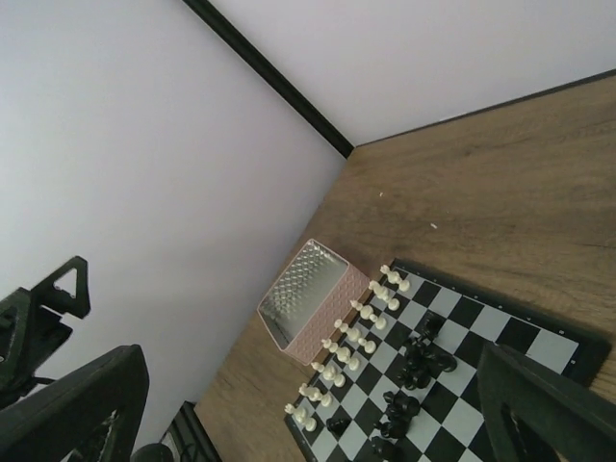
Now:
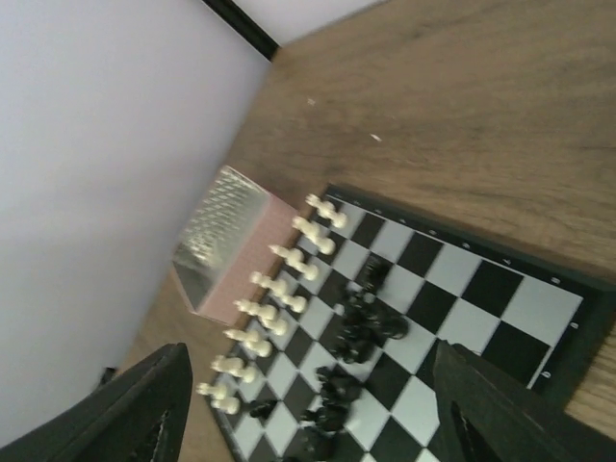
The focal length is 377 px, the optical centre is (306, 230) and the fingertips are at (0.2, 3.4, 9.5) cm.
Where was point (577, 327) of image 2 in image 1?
[574, 363]
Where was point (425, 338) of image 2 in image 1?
[469, 371]
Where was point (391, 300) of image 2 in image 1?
[443, 344]
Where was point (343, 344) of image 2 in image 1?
[405, 373]
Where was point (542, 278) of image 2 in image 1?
[552, 330]
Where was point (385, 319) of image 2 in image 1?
[439, 355]
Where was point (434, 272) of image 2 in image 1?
[476, 325]
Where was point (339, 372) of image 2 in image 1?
[402, 396]
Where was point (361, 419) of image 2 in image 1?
[418, 430]
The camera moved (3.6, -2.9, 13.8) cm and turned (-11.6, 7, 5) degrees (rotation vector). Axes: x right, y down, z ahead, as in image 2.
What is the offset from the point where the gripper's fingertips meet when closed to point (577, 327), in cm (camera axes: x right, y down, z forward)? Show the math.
In image 1: (574, 363)
Lens distortion: small
Corrected for the turn = (574, 363) rotated by (11.6, -7, -5) degrees = (507, 257)
Shift in x = 507 - 577 = -70 px
Pixels from centre = 507 - 306 = 201 px
Depth = (focal length * move right - pixels from centre * move ahead) / shift = (377 * 3.6 - 201 * 13.8) / (-70) = (1357.2 - 2773.8) / (-70) = -1416.6 / (-70) = 20.2 cm
Right of the camera ≈ 14.8 cm
Down from the camera ≈ 5.2 cm
Offset = (right, down, depth) - fingertips = (14.8, 5.2, 20.2) - (0.2, 3.4, 9.5) = (14.6, 1.8, 10.7) cm
Would the fingertips close on that exact spot? no
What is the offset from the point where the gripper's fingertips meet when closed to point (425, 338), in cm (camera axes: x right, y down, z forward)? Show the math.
In image 1: (469, 371)
Lens distortion: small
Corrected for the turn = (469, 371) rotated by (11.6, -7, -5) degrees = (418, 274)
Shift in y = 274 - 338 = -64 px
Pixels from centre = 274 - 230 = 44 px
Depth = (focal length * move down - pixels from centre * move ahead) / shift = (377 * (-2.9) - 44 * 13.8) / (-64) = (-1093.3 - 607.2) / (-64) = -1700.5 / (-64) = 26.6 cm
Right of the camera = (x - centre x) * depth / focal length = (425 - 306) * 26.6 / 377 = 8.4 cm
Down from the camera = (y - centre y) * depth / focal length = (338 - 230) * 26.6 / 377 = 7.6 cm
Offset = (right, down, depth) - fingertips = (8.4, 7.6, 26.6) - (0.2, 3.4, 9.5) = (8.2, 4.2, 17.1) cm
Would the fingertips close on that exact spot? no
